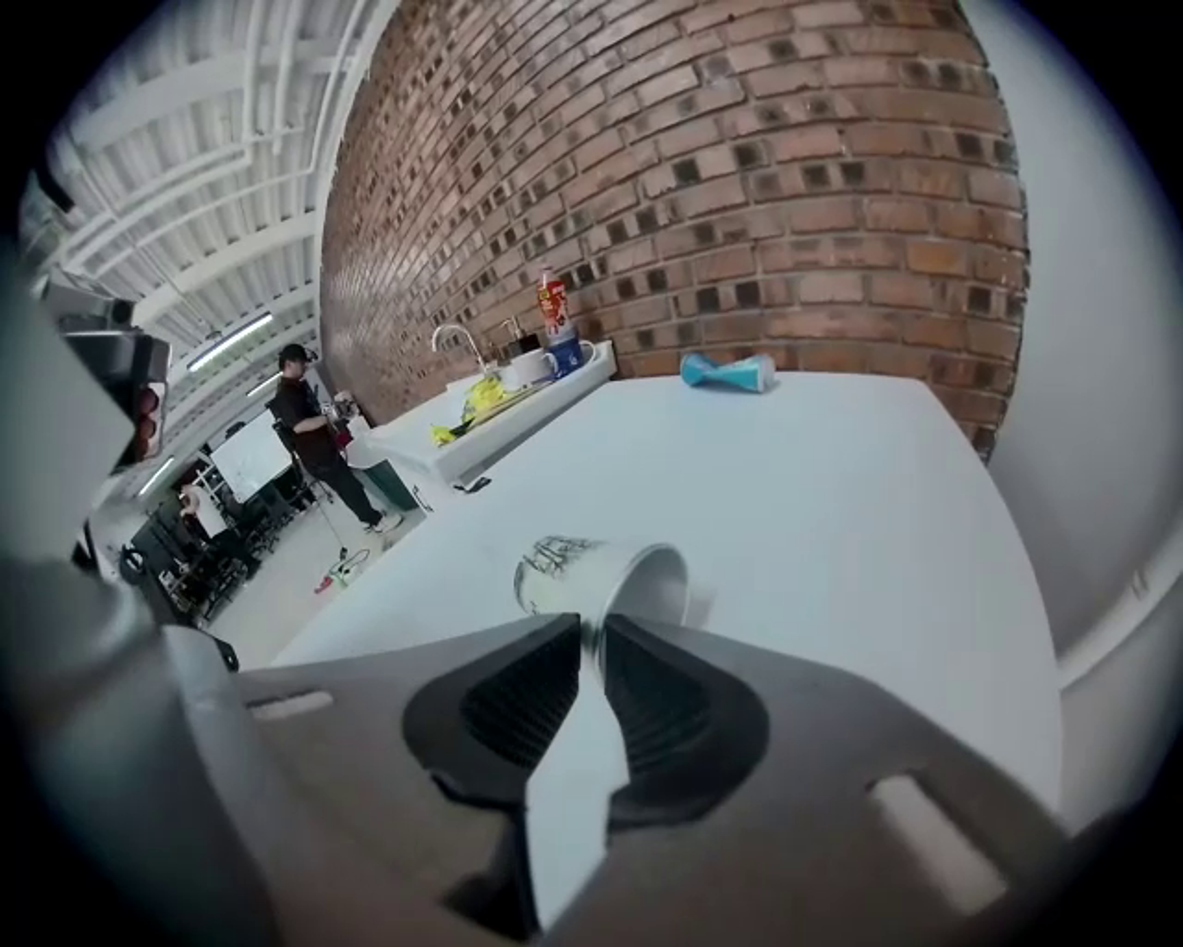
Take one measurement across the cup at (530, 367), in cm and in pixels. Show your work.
Real size ≈ 11.8 cm
Edges: (508, 374), (555, 361)
Size in pixels = √((555 - 508)² + (374 - 361)²) = 49 px
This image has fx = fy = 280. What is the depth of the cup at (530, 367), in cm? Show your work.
Depth = focal length × real size / size in pixels = 280 × 11.8 / 49 = 67.4 cm
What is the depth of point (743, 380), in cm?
36.4
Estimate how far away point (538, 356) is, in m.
0.624
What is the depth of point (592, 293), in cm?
60.6
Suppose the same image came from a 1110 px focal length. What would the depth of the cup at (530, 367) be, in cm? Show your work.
Depth = focal length × real size / size in pixels = 1110 × 11.8 / 49 = 267.3 cm
